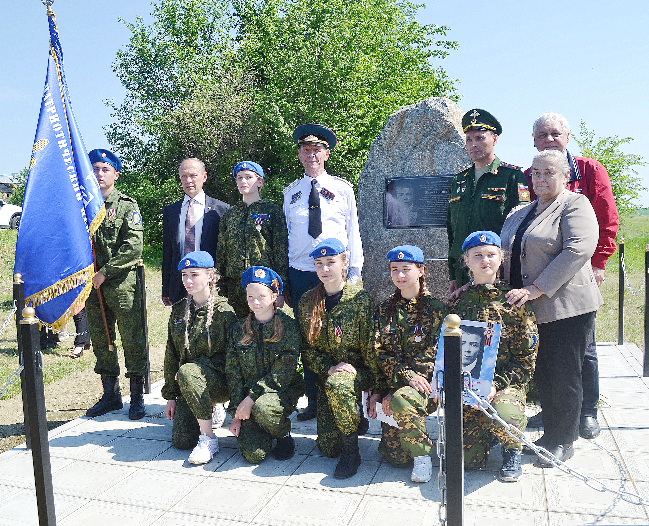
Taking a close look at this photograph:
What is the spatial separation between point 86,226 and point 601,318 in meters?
7.70

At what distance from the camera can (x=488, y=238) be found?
2961mm

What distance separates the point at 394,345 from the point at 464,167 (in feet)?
6.50

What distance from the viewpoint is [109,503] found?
2.76 meters

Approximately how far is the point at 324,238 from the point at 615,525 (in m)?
2.41

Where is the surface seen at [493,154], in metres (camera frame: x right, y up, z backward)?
(1.23, 0.79, -3.68)

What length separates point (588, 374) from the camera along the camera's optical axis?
139 inches

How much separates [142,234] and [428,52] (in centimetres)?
2399

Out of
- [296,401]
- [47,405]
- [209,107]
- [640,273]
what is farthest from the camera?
[209,107]

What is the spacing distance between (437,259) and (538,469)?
6.42ft

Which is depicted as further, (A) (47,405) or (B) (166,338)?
(B) (166,338)

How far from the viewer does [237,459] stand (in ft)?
10.8

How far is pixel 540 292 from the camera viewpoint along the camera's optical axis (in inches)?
116

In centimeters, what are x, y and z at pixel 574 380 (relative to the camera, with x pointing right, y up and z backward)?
(149, -70, -301)

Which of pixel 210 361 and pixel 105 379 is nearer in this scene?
pixel 210 361

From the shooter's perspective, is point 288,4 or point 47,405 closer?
point 47,405

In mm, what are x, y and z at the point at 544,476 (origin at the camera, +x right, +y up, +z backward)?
(1259, -1222, -2885)

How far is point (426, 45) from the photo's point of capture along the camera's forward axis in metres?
25.1

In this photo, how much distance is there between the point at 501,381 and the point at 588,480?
767 millimetres

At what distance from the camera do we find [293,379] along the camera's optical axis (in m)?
3.42

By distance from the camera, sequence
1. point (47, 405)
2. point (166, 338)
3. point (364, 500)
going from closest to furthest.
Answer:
point (364, 500) < point (47, 405) < point (166, 338)

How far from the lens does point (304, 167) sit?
4.07 m

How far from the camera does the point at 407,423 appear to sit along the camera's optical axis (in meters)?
2.87
